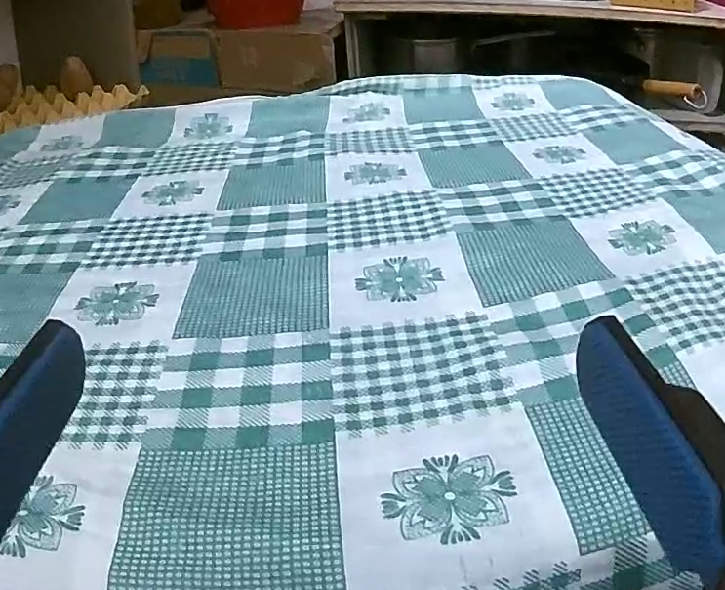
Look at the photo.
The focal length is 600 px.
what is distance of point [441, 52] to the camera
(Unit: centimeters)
Roughly 102.3 centimeters.
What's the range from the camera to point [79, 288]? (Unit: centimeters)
Roughly 33.2 centimeters.
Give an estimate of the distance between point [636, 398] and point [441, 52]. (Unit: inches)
Roughly 40.9 inches.
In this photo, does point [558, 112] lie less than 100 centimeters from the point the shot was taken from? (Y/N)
Y.
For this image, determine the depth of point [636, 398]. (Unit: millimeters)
Roughly 94 millimeters.
